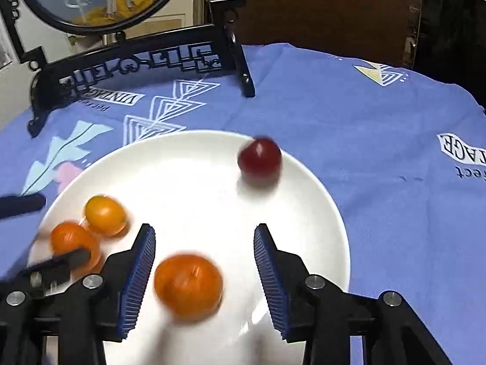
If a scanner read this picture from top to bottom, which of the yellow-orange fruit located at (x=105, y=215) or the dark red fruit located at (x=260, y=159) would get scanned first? the dark red fruit
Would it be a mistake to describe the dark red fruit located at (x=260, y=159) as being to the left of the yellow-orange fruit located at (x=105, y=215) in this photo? yes
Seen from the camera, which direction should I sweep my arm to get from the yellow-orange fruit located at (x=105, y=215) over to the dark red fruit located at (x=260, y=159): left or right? right
